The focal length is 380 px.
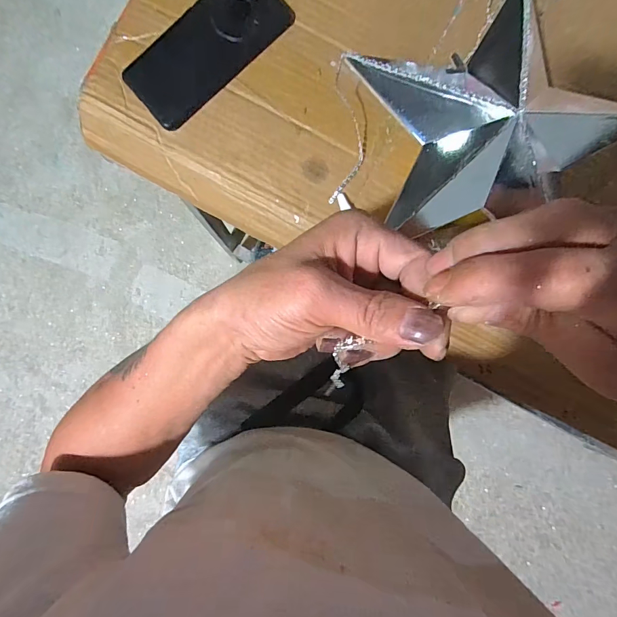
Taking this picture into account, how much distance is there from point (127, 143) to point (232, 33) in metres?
0.152

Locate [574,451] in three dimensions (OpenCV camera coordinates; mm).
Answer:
(742, 405, 1085)

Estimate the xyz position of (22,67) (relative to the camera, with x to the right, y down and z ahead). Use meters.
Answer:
(-0.901, -0.752, 1.192)

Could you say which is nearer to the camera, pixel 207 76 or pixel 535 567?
pixel 207 76

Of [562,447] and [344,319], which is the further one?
[562,447]

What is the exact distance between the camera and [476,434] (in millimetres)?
1110

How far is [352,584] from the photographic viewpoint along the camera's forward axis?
0.198m

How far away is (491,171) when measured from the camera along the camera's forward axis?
1.024ft

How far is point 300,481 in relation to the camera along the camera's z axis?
0.312m

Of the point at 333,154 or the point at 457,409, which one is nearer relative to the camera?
the point at 333,154

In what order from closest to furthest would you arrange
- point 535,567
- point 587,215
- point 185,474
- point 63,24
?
point 587,215 → point 185,474 → point 535,567 → point 63,24

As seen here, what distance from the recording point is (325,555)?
8.53 inches

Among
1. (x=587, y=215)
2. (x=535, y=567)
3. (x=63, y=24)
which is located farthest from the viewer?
(x=63, y=24)

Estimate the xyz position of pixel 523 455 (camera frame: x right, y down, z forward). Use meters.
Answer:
(0.610, 0.424, 1.093)

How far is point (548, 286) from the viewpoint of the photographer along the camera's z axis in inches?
5.59

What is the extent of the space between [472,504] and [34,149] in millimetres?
1702

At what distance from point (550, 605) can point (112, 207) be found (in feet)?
5.715

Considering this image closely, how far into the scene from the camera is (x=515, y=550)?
1.082 metres

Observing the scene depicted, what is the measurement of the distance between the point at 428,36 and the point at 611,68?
0.597 feet

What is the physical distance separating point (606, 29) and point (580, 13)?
0.098 ft

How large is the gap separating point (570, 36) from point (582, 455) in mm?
1086

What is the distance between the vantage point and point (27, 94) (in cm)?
116.6

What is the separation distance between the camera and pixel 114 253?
3.797 ft
